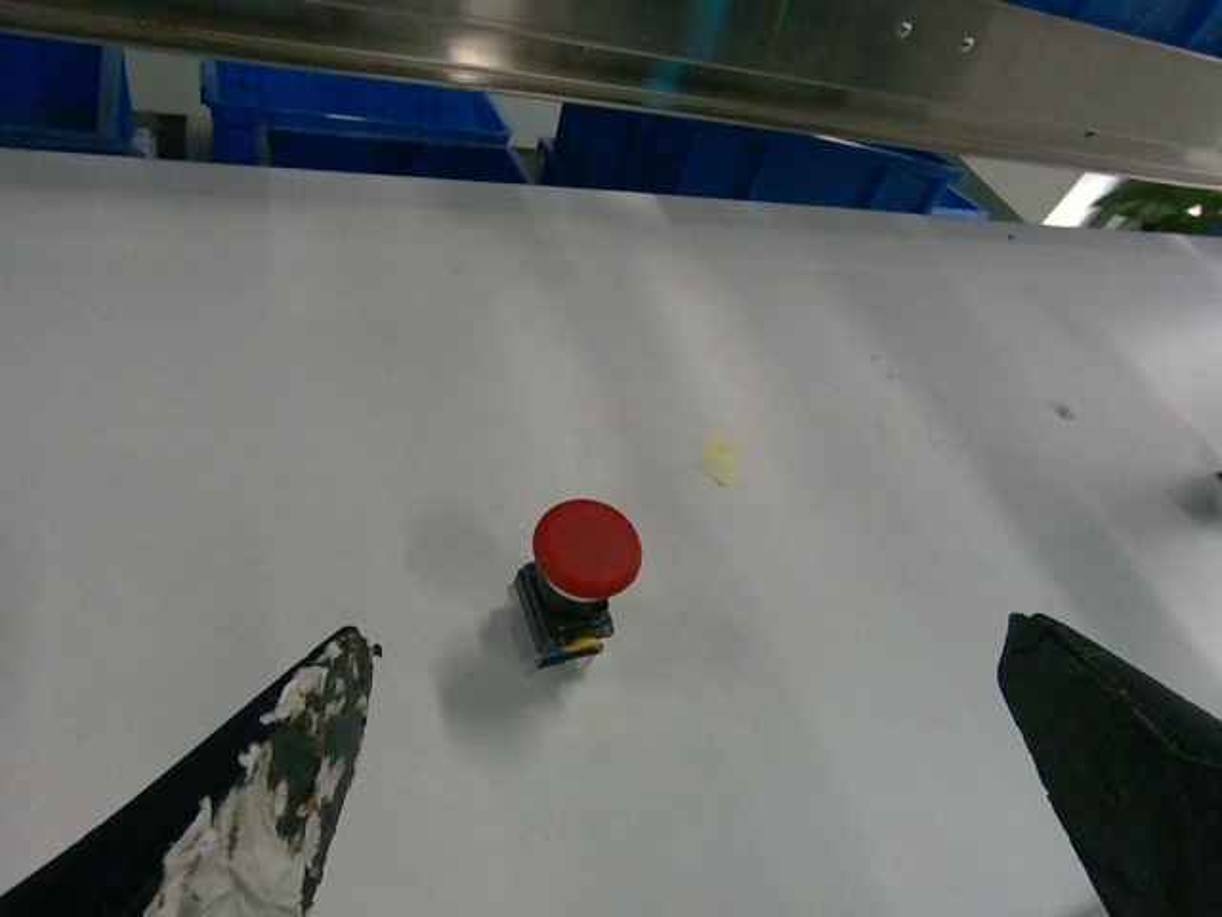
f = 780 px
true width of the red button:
3.7 cm
